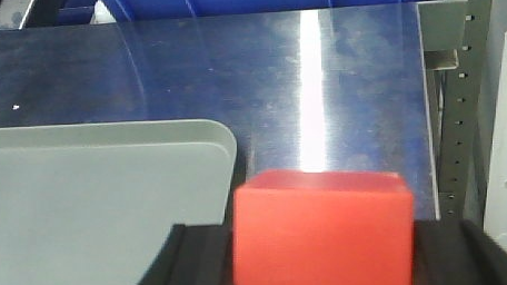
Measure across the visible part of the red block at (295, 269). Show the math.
True size ≈ 3.3 cm
Edges: (233, 269), (411, 271)
Size in the image = √((411 - 233)² + (271 - 269)²) = 178 px
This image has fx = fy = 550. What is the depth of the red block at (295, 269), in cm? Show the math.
Distance from the camera = focal length × true size / size in the image = 550 × 3.3 / 178 = 10.2 cm
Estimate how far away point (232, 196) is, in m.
0.377
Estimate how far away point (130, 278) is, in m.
0.347
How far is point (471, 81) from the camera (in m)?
0.764
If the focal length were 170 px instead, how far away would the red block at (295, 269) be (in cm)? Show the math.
Distance from the camera = focal length × true size / size in the image = 170 × 3.3 / 178 = 3.2 cm
